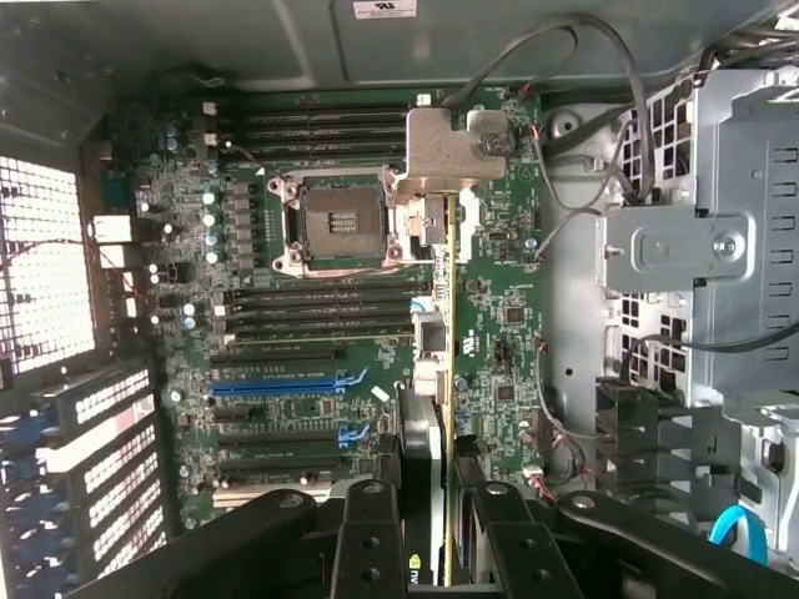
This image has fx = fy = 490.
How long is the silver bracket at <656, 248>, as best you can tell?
The longest visible dimension of the silver bracket at <656, 248> is 3.4 inches.
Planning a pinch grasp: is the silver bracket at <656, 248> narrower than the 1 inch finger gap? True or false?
False.
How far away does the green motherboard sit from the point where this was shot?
In camera coordinates, the green motherboard has a depth of 14.1 inches.
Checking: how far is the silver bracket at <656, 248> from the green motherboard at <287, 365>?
The 3D distance between the silver bracket at <656, 248> and the green motherboard at <287, 365> comes to 9.9 inches.
